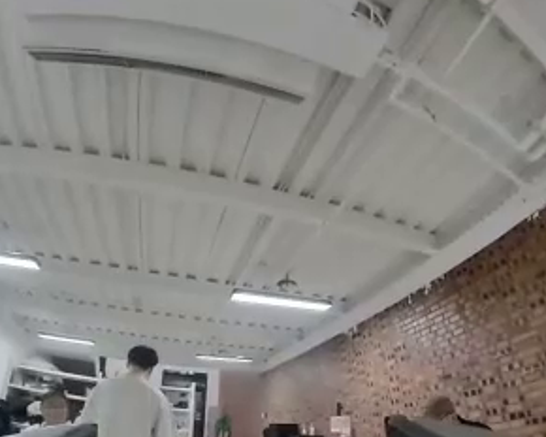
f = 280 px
From the camera's point of view, is the spot at pixel 245,266 more than 190 cm away? Yes or no? -> yes
I need to know if the spot at pixel 383,129 is closer than 300 cm to the camera. Yes or no? -> yes
which of the spot at pixel 345,176 and the spot at pixel 268,240 does the camera see from farther away -> spot at pixel 268,240
Give me the depth of the spot at pixel 460,372. Report lengths in cm. -> 207
distance camera the spot at pixel 240,236
Report lengths in cm. -> 282
Is the spot at pixel 8,191 at less than 80 cm from the camera? Yes or no? -> no
